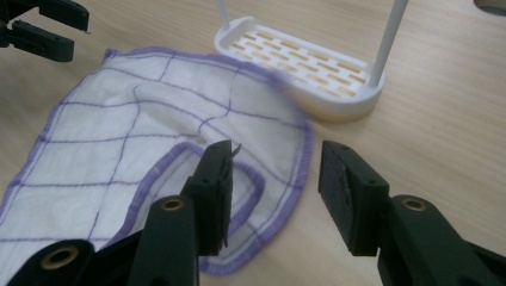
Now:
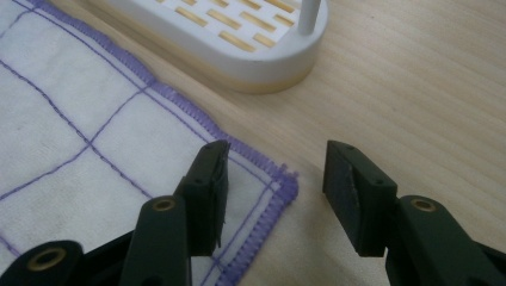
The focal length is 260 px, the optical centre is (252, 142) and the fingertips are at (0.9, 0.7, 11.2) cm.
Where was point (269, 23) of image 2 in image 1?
[346, 80]
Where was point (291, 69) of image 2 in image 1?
[366, 106]
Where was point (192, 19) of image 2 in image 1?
[299, 79]
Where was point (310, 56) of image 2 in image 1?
[376, 98]
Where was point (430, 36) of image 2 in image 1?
[454, 81]
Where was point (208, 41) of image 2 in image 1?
[312, 91]
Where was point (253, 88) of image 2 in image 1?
[340, 119]
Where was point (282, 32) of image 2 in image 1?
[357, 86]
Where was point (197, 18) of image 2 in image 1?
[301, 79]
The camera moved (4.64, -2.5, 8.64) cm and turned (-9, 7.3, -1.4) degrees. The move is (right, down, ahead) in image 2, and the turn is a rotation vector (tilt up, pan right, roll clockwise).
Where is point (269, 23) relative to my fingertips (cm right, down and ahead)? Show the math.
Same point in image 1: (346, 80)
Lens distortion: small
Without the rotation = (346, 80) rotated by (9, -7.3, 1.4) degrees = (316, 40)
Shift in x = 316 - 269 = 47 px
Pixels from centre = 316 - 252 = 64 px
Depth = (focal length × move right - pixels from centre × move ahead) / shift = (260 × 4.64 - 64 × 8.64) / 47 = (1206.4 - 552.96) / 47 = 653.44 / 47 = 13.9 cm
Right of the camera = (x - centre x) × depth / focal length = (269 - 252) × 13.9 / 260 = 0.9 cm
Down from the camera = (y - centre y) × depth / focal length = (23 - 142) × 13.9 / 260 = -6.4 cm
From the fingertips = (right, down, depth) - fingertips = (0.9, -6.4, 13.9) - (0.9, 0.7, 11.2) = (0.0, -7.1, 2.7) cm
Would the fingertips close on that exact spot? no
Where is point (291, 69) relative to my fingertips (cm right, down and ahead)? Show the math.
Same point in image 1: (366, 106)
Lens distortion: small
Without the rotation = (366, 106) rotated by (9, -7.3, 1.4) degrees = (333, 68)
Shift in x = 333 - 291 = 42 px
Pixels from centre = 333 - 252 = 81 px
Depth = (focal length × move right - pixels from centre × move ahead) / shift = (260 × 4.64 - 81 × 8.64) / 42 = (1206.4 - 699.84) / 42 = 506.56 / 42 = 12.1 cm
Right of the camera = (x - centre x) × depth / focal length = (291 - 252) × 12.1 / 260 = 1.8 cm
Down from the camera = (y - centre y) × depth / focal length = (69 - 142) × 12.1 / 260 = -3.4 cm
From the fingertips = (right, down, depth) - fingertips = (1.8, -3.4, 12.1) - (0.9, 0.7, 11.2) = (0.9, -4.1, 0.9) cm
Would the fingertips close on that exact spot? no
